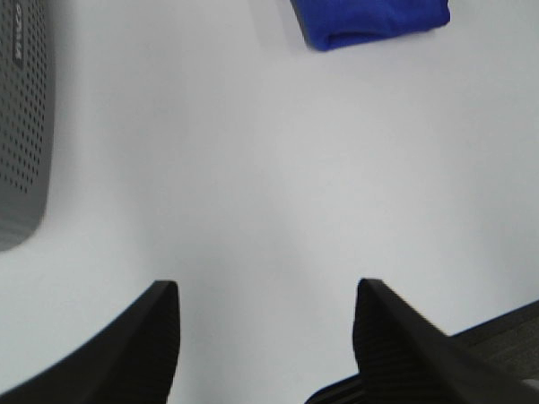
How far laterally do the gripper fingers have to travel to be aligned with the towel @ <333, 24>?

That's 0.073 m right.

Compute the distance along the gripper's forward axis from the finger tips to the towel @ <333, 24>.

Close to 0.382 m.

